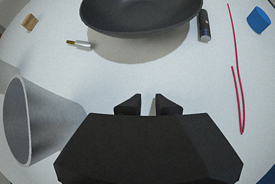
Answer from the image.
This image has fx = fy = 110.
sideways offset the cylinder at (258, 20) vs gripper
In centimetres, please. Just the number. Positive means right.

25

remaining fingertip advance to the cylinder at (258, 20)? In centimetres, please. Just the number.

6

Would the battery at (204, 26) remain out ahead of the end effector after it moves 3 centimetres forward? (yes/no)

yes

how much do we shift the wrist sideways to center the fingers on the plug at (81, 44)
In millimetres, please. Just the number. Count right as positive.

-108

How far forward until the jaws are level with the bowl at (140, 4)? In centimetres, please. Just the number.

10

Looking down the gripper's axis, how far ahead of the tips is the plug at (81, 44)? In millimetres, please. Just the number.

50

